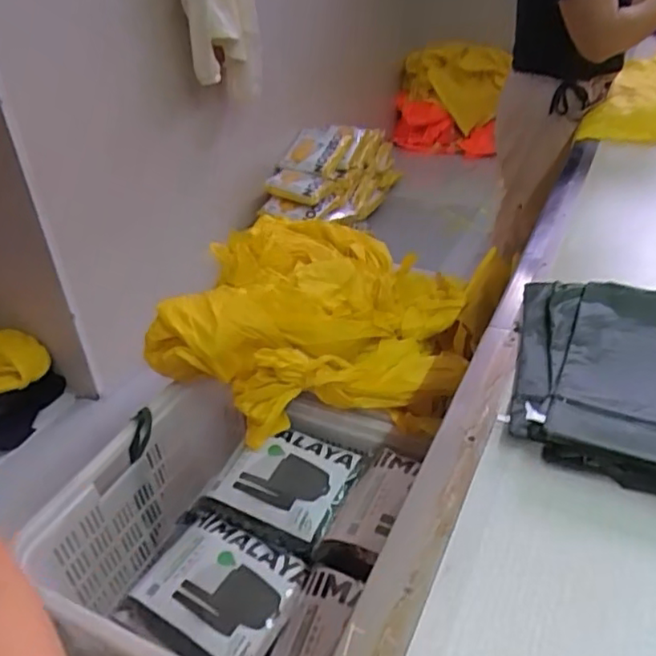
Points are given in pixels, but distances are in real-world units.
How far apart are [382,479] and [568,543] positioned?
619 millimetres

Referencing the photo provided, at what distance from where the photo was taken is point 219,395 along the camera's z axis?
145.4cm

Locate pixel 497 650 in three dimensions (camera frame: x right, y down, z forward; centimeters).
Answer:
(12.4, 23.7, 46.1)

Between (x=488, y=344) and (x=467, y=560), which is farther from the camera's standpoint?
(x=488, y=344)

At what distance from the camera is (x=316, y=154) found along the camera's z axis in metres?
2.438

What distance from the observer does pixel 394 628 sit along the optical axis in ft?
1.563

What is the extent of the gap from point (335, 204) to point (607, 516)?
195.6 centimetres

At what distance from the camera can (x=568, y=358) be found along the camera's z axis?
2.328ft

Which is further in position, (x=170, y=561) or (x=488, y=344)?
(x=170, y=561)

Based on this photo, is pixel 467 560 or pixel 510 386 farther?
pixel 510 386

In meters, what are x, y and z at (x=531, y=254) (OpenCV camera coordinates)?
(0.303, -0.110, 0.939)

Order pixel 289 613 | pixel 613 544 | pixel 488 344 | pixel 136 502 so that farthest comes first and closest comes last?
pixel 136 502
pixel 289 613
pixel 488 344
pixel 613 544

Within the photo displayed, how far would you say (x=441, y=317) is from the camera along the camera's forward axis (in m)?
1.435

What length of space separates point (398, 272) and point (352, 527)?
0.723 meters

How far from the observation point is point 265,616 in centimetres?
102.7

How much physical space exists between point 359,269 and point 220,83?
0.843 metres

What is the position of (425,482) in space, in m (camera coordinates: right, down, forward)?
(0.093, 0.148, 0.603)

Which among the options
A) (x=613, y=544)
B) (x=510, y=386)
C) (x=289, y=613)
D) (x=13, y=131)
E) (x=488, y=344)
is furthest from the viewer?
(x=13, y=131)

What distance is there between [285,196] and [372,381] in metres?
1.213

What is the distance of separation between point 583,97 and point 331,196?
1.107 meters

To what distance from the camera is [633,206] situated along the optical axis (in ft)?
3.240

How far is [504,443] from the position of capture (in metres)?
0.619

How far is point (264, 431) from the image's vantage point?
4.196ft
